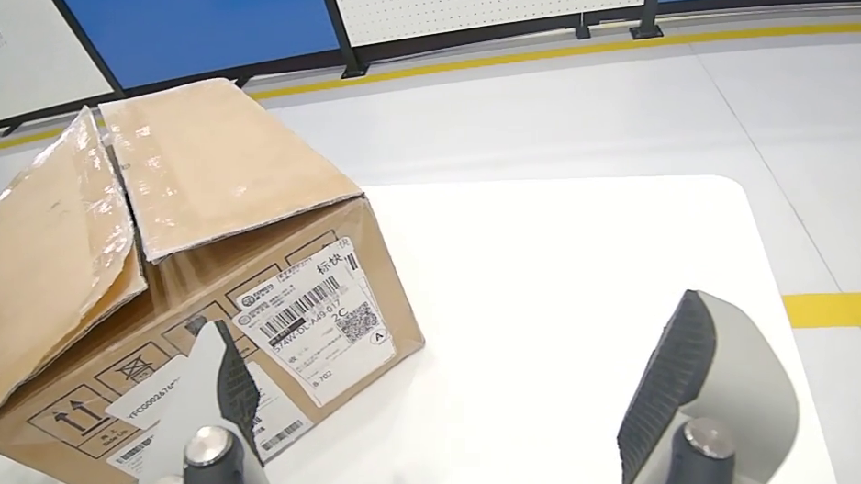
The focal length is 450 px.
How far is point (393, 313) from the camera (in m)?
0.336
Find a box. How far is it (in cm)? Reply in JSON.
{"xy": [217, 214], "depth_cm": 25.6}
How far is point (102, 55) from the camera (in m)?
2.376
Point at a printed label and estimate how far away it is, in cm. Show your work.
Location: (315, 318)
Opposite edges: (272, 357), (372, 293)
Span in pixels = √((372 − 272)² + (357 − 293)²) = 119 px
Actual span ≈ 7.6 cm
Depth = focal length × actual span / span in pixels = 450 × 7.6 / 119 = 28.7 cm
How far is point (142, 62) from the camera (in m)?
2.412
